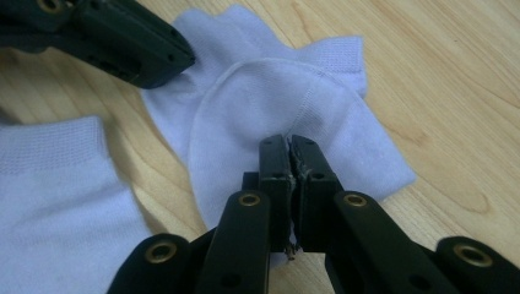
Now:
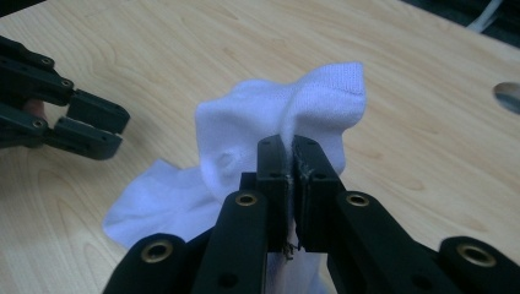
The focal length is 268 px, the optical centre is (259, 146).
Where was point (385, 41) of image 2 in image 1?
out of view
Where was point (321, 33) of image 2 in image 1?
out of view
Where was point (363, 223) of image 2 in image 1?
on the gripper
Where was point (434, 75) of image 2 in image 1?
out of view
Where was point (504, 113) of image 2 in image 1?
out of view
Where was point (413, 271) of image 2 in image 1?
on the gripper
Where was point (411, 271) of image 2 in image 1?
on the gripper
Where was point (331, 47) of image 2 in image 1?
out of view
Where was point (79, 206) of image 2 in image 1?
out of view
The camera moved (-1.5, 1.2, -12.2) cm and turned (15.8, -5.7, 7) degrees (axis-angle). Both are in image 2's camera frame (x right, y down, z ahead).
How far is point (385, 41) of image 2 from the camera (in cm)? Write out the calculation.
In image 1: out of view, so can't triangulate
Estimated depth ~ 32.9 cm
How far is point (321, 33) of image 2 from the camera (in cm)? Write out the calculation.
In image 1: out of view, so can't triangulate
Estimated depth ~ 33.7 cm
